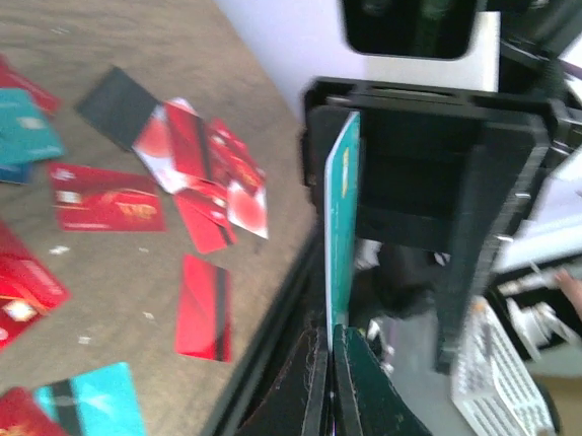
So how far is the blue card at 95,407 from the red credit card at 95,199? -> approximately 14.4 centimetres
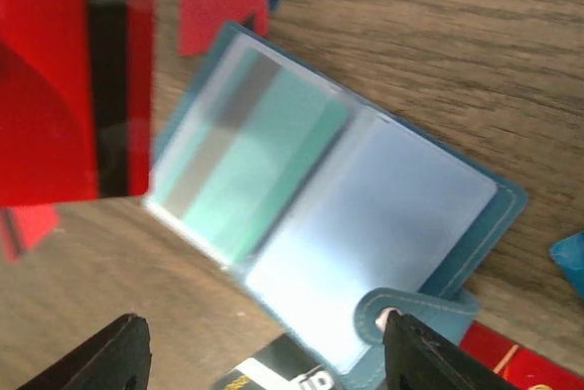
So how far is the card holder at 379,209 from the red credit card at 52,126? -> approximately 12.0 centimetres
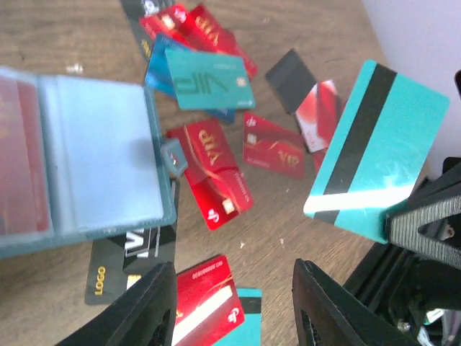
So how far is the blue card at 392,117 from the red credit card at 213,174? -> approximately 13.8 centimetres
